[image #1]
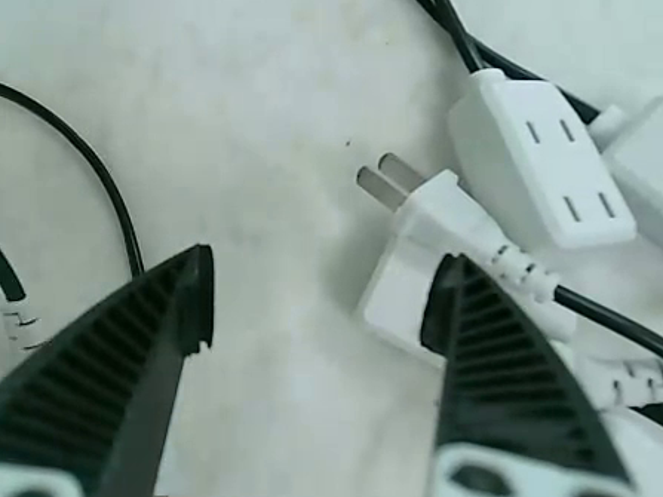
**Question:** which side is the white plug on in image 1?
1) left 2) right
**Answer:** 2)

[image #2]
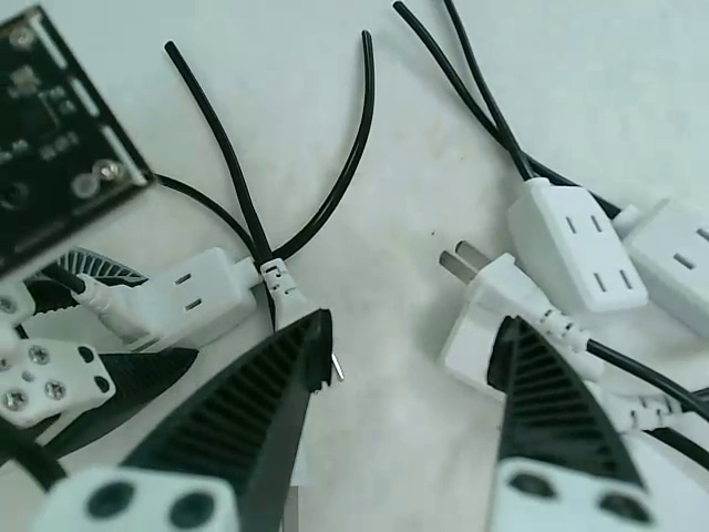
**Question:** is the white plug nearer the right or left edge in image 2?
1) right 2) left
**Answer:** 1)

